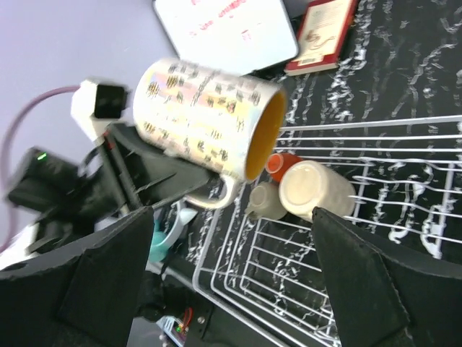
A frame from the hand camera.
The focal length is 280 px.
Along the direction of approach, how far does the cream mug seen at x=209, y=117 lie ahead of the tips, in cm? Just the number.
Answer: 9.7
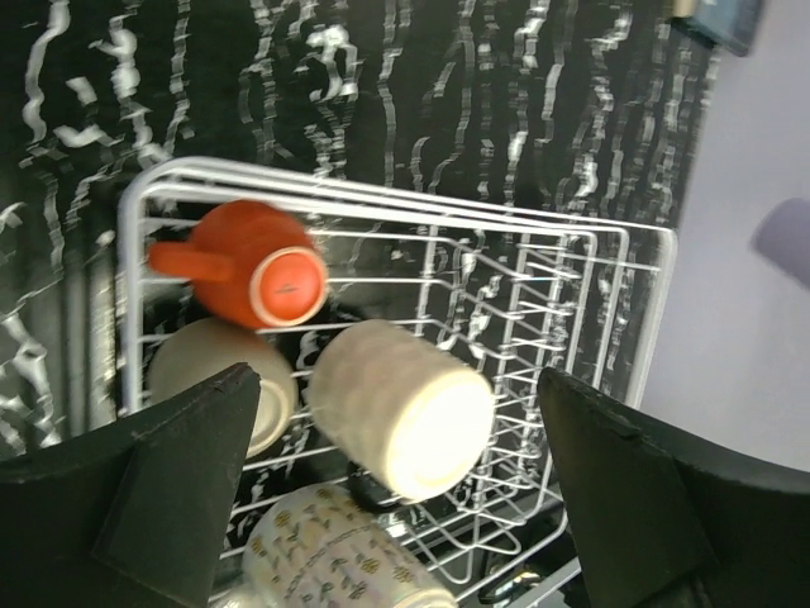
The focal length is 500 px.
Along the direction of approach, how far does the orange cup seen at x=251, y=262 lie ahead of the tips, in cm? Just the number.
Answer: 7.3
